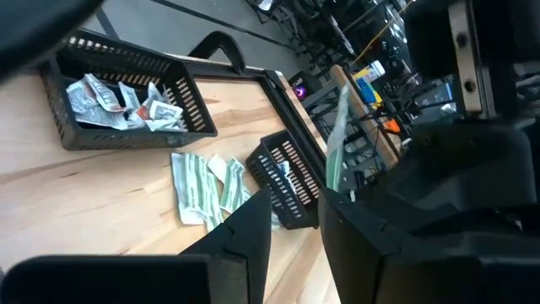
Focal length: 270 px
Q1. Using depth, how far is the spot at pixel x=439, y=176 from the spot at pixel x=13, y=100 in inches?
A1. about 12.2 in

Q2. Is the spot at pixel x=442, y=187 further away from the camera than the spot at pixel x=13, y=100? Write 1 for yes and 0 for no.
A2. 0

Q3. Compute the depth of the spot at pixel x=439, y=176 in camera coordinates. Measure in inches.
A3. about 4.5 in

Q4. If I'm looking through this camera, how far away is the spot at pixel x=332, y=13 in inches?
A4. about 163.3 in

Q5. Need to know the nearer one: the spot at pixel x=507, y=229 or the spot at pixel x=186, y=26.
A5. the spot at pixel x=507, y=229

Q6. Find the depth of the spot at pixel x=278, y=62. Measure in inches.
A6. about 140.6 in

Q7. Measure how far the spot at pixel x=186, y=26 and the spot at pixel x=507, y=229 are from each other. Measure in inches.
A7. about 102.2 in

